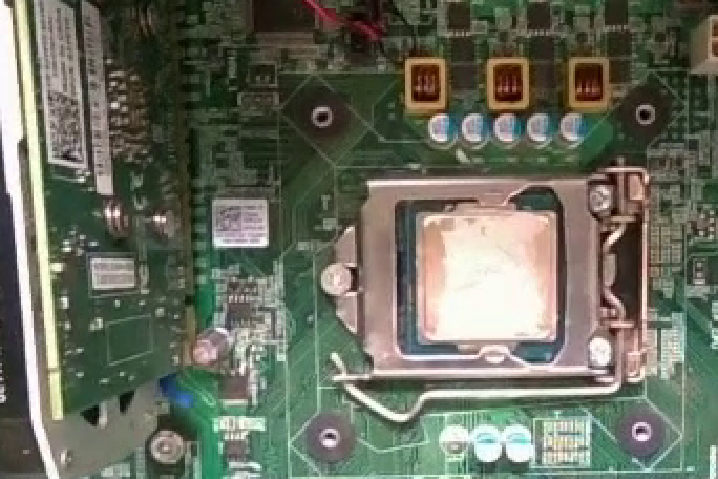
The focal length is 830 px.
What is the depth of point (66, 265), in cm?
12.9
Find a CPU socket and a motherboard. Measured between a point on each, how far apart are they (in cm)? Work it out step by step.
CPU socket: at (481, 280), depth ≈ 19.2 cm
Motherboard: at (284, 171), depth ≈ 19.3 cm
Gap across the image ≈ 5.2 cm
Depth gap = 19.3 - 19.2 = 0.1 cm
Straight-line distance = √(gap across the image² + depth gap²) = √(5.2² + 0.1²) = 5.2 cm
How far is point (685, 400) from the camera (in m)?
0.201
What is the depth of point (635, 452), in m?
0.201
